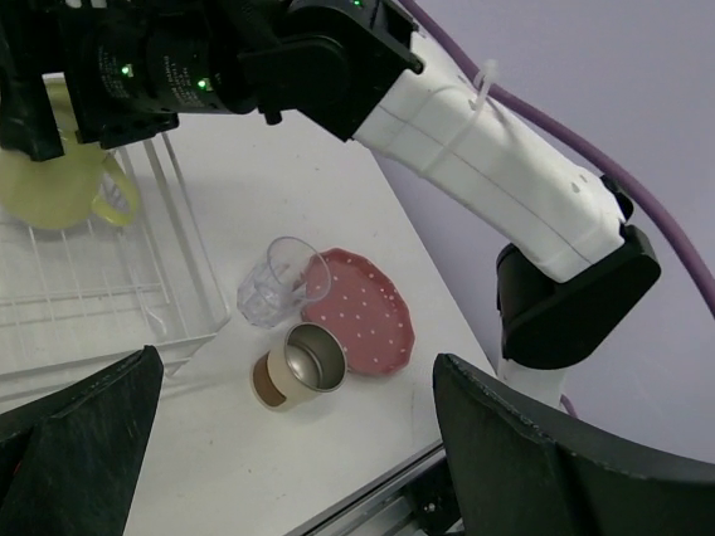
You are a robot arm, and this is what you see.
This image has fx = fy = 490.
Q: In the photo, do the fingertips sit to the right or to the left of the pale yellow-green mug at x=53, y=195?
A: right
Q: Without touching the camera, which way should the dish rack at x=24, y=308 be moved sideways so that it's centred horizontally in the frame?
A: right
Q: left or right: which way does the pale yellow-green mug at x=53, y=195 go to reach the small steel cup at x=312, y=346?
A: right
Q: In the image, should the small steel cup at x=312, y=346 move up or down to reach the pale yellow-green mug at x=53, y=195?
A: up
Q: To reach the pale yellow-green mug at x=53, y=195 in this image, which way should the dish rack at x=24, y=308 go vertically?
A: up
